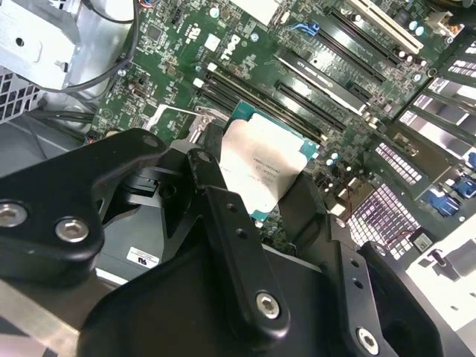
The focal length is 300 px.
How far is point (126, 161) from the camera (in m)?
0.09
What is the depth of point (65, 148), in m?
0.34
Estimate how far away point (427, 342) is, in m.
0.08
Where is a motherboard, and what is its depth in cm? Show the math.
Location: (332, 68)
Endpoints: (139, 39), (407, 104)
Size in pixels = √((407 − 139)² + (104 − 39)²) = 276 px
Physical size ≈ 29.3 cm
Depth = focal length × physical size ÷ size in pixels = 300 × 29.3 ÷ 276 = 31.8 cm
